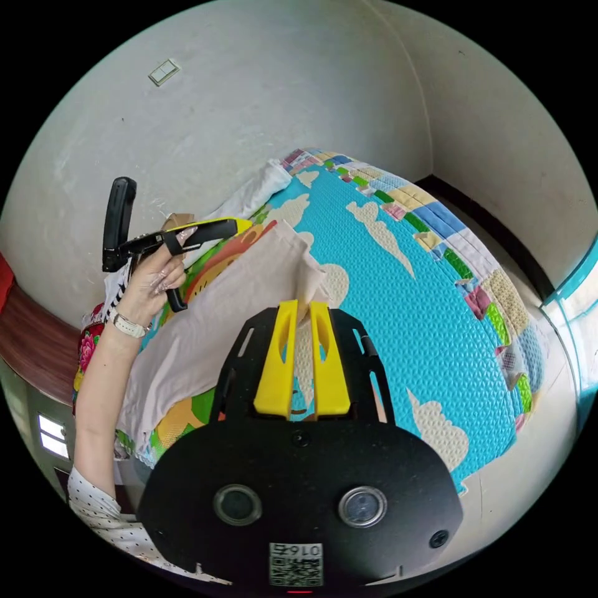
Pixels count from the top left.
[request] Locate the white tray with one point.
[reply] Can't see any white tray.
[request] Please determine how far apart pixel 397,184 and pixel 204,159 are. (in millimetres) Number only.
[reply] 920
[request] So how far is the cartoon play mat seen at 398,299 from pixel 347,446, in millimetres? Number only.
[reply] 225
